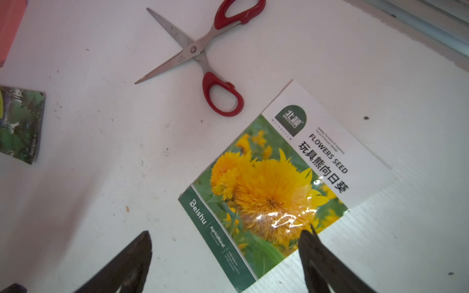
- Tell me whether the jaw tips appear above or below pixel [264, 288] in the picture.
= above
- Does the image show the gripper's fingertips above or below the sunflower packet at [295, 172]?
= below
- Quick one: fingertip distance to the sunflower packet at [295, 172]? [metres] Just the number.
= 0.095
